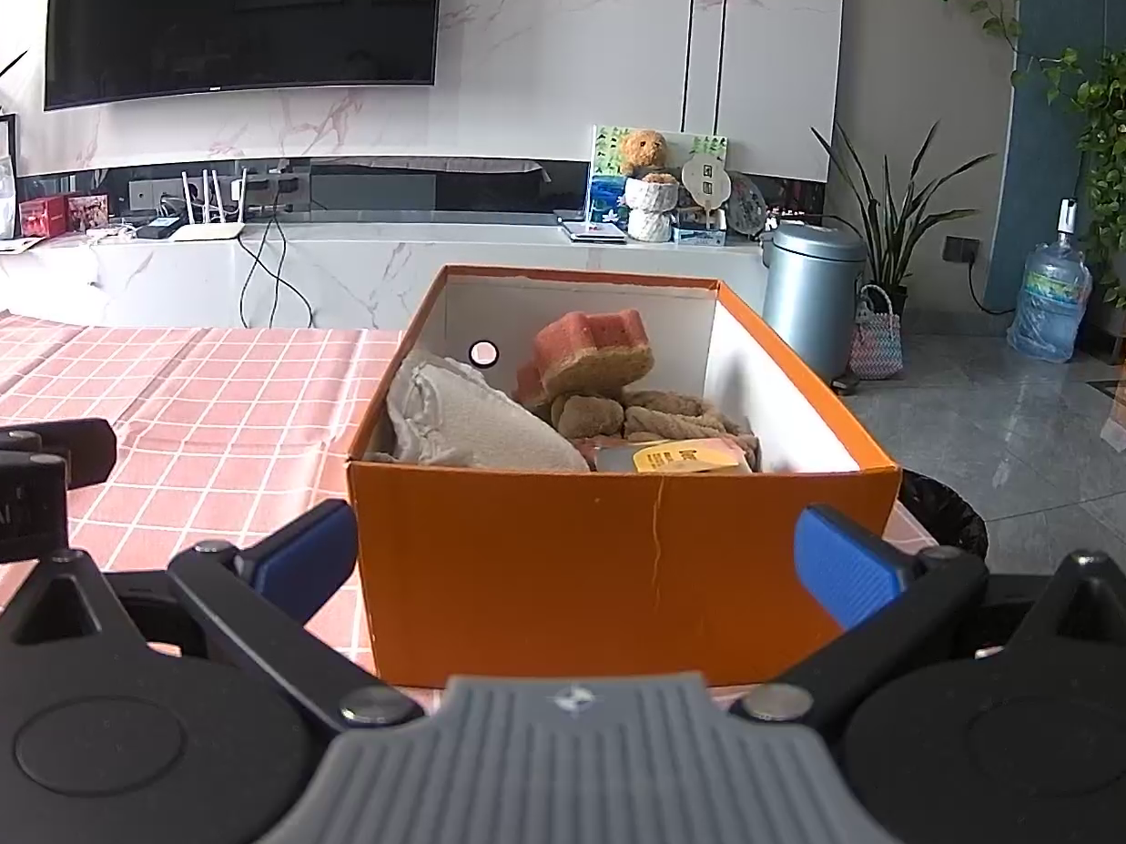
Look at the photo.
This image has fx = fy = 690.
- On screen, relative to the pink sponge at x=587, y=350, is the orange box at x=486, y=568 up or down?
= down
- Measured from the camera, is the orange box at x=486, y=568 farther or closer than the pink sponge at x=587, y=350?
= closer
